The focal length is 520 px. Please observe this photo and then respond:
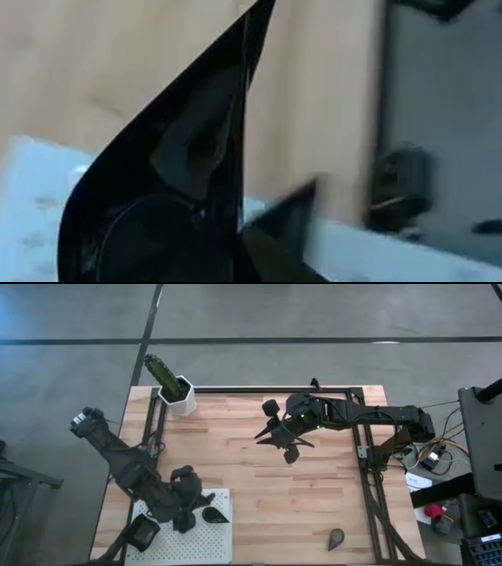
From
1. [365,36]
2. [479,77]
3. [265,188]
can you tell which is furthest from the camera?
[479,77]

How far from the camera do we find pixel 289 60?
1.489 feet

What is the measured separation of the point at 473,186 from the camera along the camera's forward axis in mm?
1606

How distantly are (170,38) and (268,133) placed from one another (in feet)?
0.361

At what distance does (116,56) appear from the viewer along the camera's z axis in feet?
1.281

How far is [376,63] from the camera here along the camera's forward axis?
1.611ft

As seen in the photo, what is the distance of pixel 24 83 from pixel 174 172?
27.8cm

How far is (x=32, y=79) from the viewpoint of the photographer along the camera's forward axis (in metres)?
0.358

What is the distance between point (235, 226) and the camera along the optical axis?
10.4 centimetres

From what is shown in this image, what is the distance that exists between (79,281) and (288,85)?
338mm

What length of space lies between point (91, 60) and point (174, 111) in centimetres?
28.5

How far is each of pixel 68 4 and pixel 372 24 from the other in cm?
28.1

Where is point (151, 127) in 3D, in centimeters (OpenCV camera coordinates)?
(-2.4, -0.3, 12.2)

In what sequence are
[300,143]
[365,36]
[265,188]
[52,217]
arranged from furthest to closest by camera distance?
1. [365,36]
2. [300,143]
3. [265,188]
4. [52,217]

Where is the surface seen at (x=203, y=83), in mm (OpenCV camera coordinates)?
(-11, -13, 120)

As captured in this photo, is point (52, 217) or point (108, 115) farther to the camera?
point (108, 115)

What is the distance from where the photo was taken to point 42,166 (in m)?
0.187

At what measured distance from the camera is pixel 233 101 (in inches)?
4.66

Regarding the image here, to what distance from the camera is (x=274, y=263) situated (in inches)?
3.40

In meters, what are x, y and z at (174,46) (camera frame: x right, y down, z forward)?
(-0.063, -0.076, 0.415)

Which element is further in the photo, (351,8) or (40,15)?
(351,8)

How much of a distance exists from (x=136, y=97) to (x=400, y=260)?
23.0 centimetres

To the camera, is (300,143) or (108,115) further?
(300,143)
